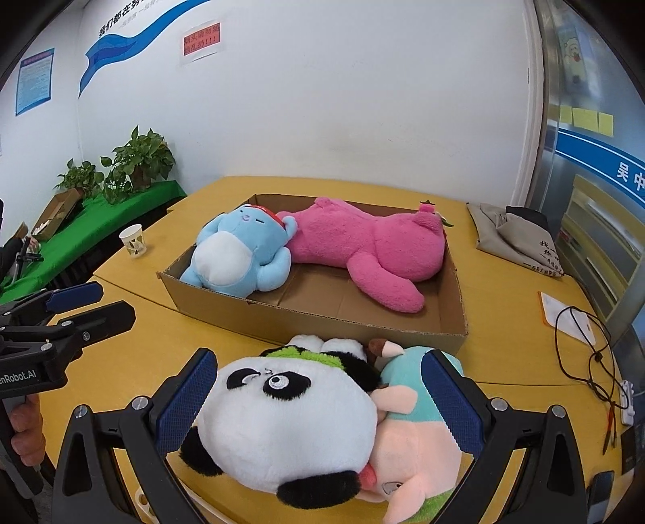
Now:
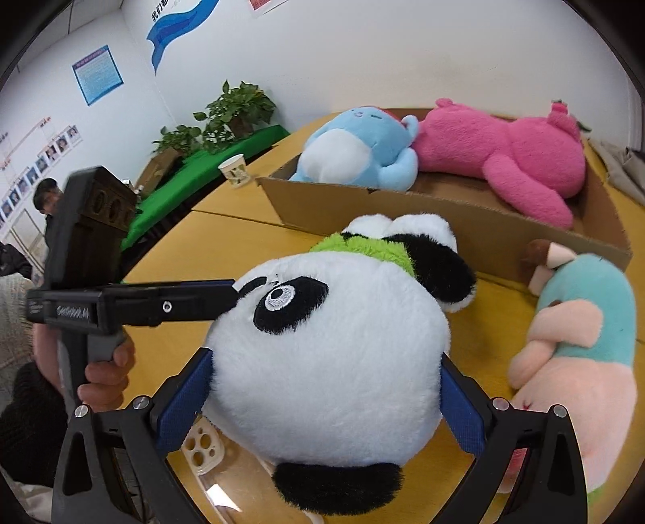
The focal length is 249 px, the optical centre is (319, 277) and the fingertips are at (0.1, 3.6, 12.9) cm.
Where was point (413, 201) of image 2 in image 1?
[280, 313]
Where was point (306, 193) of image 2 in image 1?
[200, 296]
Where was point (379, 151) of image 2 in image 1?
[259, 254]
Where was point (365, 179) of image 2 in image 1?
[247, 280]
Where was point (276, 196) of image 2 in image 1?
[173, 290]
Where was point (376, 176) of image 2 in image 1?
[255, 276]
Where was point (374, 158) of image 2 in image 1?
[255, 260]
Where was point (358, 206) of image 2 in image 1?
[240, 311]
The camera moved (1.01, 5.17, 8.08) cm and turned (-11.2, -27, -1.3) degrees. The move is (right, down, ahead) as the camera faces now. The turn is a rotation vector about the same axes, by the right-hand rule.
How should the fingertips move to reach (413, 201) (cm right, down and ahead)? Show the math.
Same point in image 1: (280, 313)
Lens distortion: too large to triangulate
Depth by eye ≈ 19.6 cm
Right of the camera ≈ 8.0 cm
Down from the camera ≈ -6.5 cm
From the fingertips = (right, down, depth) − fingertips = (8.0, -6.5, 19.6) − (0.1, 3.6, 12.9) = (7.9, -10.1, 6.7) cm
Is that point where the fingertips would close? no
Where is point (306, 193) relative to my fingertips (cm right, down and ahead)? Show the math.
Same point in image 1: (200, 296)
Lens distortion: too large to triangulate
Depth by eye ≈ 27.1 cm
Right of the camera ≈ -1.5 cm
Down from the camera ≈ -9.5 cm
From the fingertips = (right, down, depth) − fingertips = (-1.5, -9.5, 27.1) − (0.1, 3.6, 12.9) = (-1.6, -13.1, 14.2) cm
Is that point where the fingertips would close? no
